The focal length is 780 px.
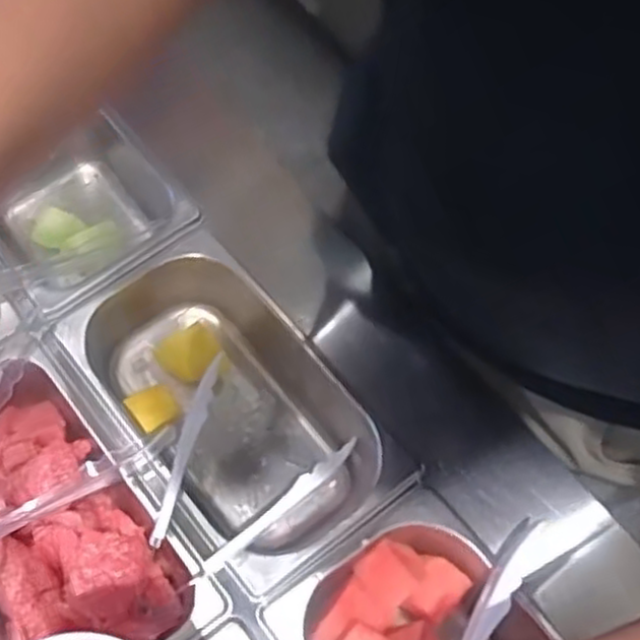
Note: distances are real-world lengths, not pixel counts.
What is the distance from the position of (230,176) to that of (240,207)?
2.6 cm

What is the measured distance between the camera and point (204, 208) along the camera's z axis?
0.631 meters

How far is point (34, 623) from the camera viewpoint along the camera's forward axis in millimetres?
493

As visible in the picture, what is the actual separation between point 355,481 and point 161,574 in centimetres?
16.1

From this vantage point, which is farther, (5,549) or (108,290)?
(108,290)

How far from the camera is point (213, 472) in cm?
59.5

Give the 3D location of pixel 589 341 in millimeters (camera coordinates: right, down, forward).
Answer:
(121, 12, 392)

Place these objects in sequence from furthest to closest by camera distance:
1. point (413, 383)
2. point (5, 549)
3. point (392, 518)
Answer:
point (413, 383), point (392, 518), point (5, 549)

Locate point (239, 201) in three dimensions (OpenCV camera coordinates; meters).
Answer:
(-0.069, -0.095, 0.648)

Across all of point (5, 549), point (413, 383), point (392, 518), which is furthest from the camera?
point (413, 383)

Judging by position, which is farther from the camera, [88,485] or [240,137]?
[240,137]

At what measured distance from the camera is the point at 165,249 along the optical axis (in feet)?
2.025

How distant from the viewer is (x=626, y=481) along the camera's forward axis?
2.048 ft

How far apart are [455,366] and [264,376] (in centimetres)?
14.8

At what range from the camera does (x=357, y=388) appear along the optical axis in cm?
59.0

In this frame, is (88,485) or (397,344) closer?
(88,485)

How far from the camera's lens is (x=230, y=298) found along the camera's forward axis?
64.3cm

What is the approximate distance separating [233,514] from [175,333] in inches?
6.18

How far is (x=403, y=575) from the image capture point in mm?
521

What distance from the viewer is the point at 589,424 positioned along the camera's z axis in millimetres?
598

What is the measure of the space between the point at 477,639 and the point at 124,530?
0.241m

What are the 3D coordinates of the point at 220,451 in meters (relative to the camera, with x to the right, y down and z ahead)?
(-0.079, 0.104, 0.603)
